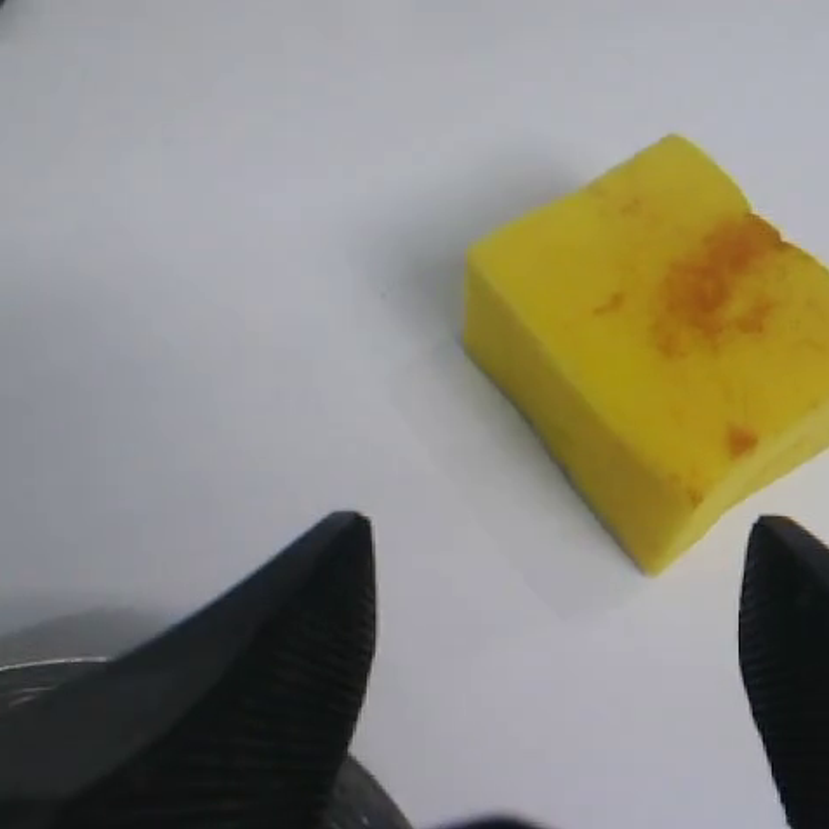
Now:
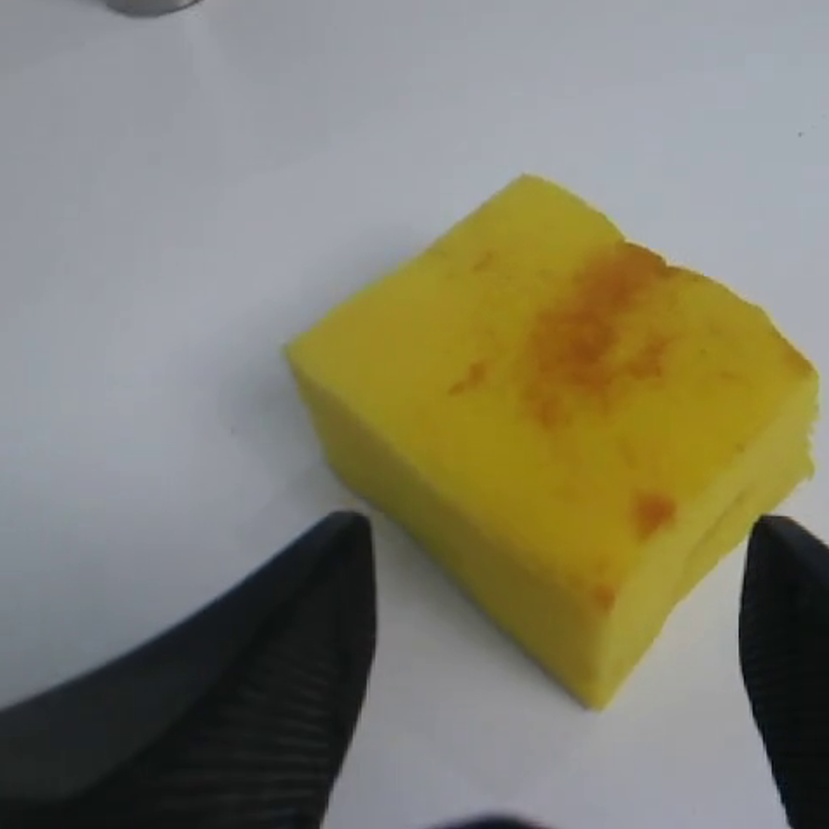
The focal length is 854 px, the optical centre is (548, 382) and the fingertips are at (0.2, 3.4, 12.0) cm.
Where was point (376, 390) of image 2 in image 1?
[535, 298]
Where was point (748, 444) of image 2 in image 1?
[820, 403]
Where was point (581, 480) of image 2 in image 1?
[688, 404]
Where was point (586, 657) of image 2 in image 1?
[658, 537]
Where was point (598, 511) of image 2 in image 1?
[698, 431]
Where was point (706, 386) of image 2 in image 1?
[796, 350]
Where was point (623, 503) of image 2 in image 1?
[717, 428]
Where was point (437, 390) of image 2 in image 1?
[583, 309]
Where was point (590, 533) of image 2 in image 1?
[690, 446]
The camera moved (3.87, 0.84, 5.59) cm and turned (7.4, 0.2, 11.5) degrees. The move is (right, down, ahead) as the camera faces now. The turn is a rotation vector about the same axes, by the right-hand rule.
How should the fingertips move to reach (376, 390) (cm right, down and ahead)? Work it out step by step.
Match in image 1: (535, 298)
Lens distortion: small
Corrected for the turn = (535, 298) rotated by (-7.4, -0.2, -11.5) degrees = (527, 412)
Disparity in x = 527 - 376 = 151 px
Pixels from centre = 527 - 548 = -21 px
Depth = (focal length * move right - pixels from centre * move ahead) / disparity = (854 * 3.87 - (-21) * 5.59) / 151 = (3304.98 - (-117.39)) / 151 = 3422.37 / 151 = 22.7 cm
Right of the camera = (x - centre x) * depth / focal length = (376 - 548) * 22.7 / 854 = -4.6 cm
Down from the camera = (y - centre y) * depth / focal length = (390 - 382) * 22.7 / 854 = 0.2 cm
Offset = (right, down, depth) - fingertips = (-4.6, 0.2, 22.7) - (0.2, 3.4, 12.0) = (-4.8, -3.2, 10.7) cm
Is that point where the fingertips would close? no
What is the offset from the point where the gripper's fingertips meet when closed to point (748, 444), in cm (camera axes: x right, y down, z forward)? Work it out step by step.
Match in image 1: (820, 403)
Lens distortion: small
Corrected for the turn = (820, 403) rotated by (-7.4, -0.2, -11.5) degrees = (829, 458)
Disparity in x = 829 - 748 = 81 px
Pixels from centre = 829 - 548 = 281 px
Depth = (focal length * move right - pixels from centre * move ahead) / disparity = (854 * 3.87 - 281 * 5.59) / 81 = (3304.98 - 1570.79) / 81 = 1734.19 / 81 = 21.4 cm
Right of the camera = (x - centre x) * depth / focal length = (748 - 548) * 21.4 / 854 = 5.0 cm
Down from the camera = (y - centre y) * depth / focal length = (444 - 382) * 21.4 / 854 = 1.6 cm
Offset = (right, down, depth) - fingertips = (5.0, 1.6, 21.4) - (0.2, 3.4, 12.0) = (4.8, -1.8, 9.4) cm
Is that point where the fingertips would close? no
